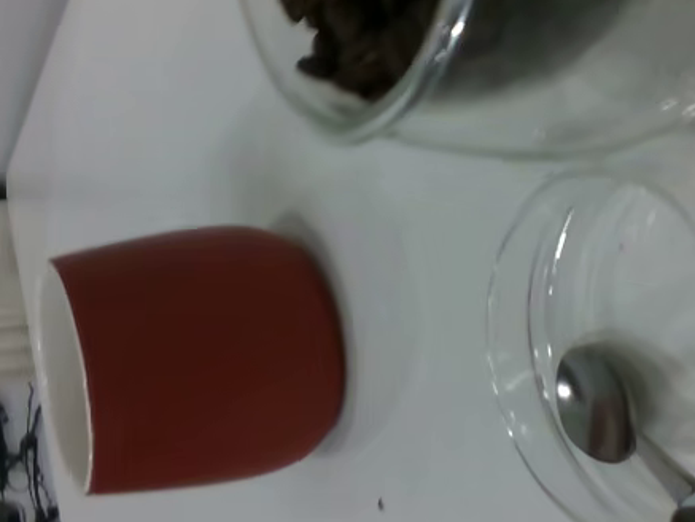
### distance camera the spot at pixel (279, 292)
Use m. Round it. Number only.
0.33

### distance camera the spot at pixel (298, 264)
Use m. Round it. Number only.
0.34

### distance camera the spot at pixel (460, 214)
Use m. Round it. Number only.
0.27

